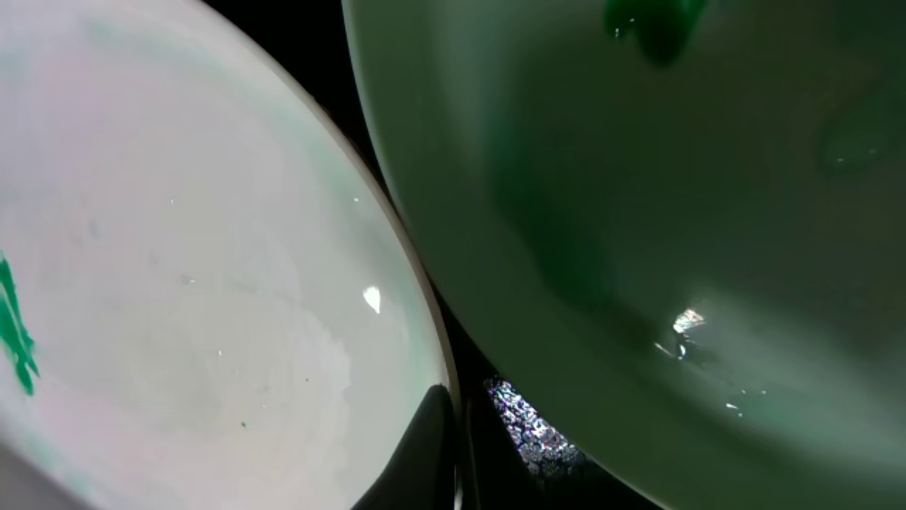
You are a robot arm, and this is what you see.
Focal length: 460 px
Prompt: Fingertips: closer than 8 cm to the shaded green plate near (680, 211)?
A. No
B. Yes
Response: B

Prompt: Fingertips: closer than 10 cm to the white plate near (213, 255)?
A. No
B. Yes
Response: B

